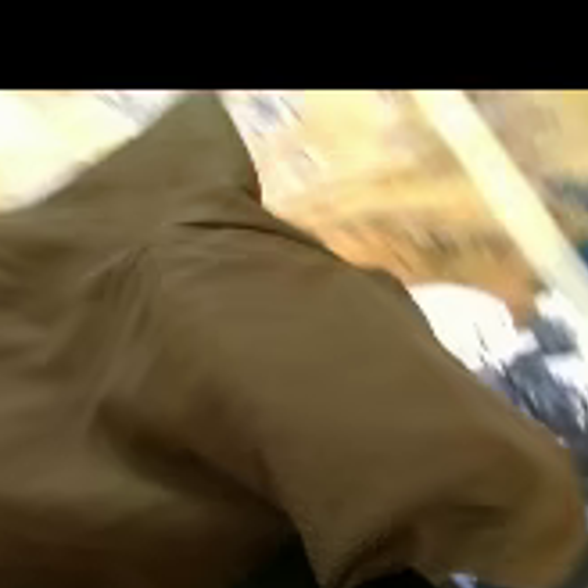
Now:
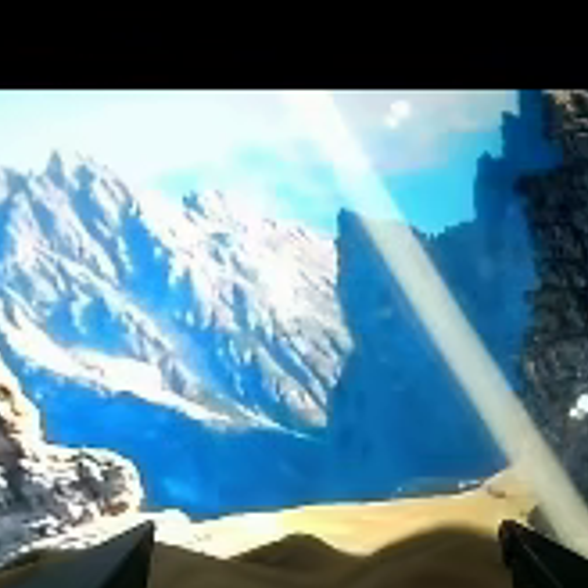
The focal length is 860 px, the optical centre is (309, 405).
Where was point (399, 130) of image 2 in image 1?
out of view
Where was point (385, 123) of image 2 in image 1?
out of view
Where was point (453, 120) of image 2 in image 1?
out of view
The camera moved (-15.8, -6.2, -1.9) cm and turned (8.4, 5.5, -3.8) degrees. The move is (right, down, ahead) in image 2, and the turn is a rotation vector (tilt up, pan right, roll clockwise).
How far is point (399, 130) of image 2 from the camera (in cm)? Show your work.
Same point in image 1: out of view, so can't triangulate
Depth by eye ≈ 51.1 cm
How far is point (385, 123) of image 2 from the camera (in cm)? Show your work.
Same point in image 1: out of view, so can't triangulate
Depth by eye ≈ 50.7 cm
